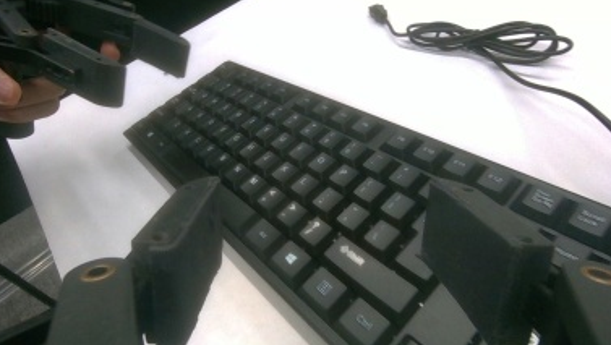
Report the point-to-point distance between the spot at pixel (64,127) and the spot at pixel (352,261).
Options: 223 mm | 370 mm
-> 370 mm
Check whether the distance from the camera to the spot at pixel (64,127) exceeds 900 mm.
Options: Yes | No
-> No
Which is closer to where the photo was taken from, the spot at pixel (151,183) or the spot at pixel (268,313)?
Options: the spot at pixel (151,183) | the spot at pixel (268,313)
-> the spot at pixel (268,313)
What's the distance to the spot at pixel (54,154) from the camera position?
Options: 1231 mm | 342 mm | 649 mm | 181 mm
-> 342 mm
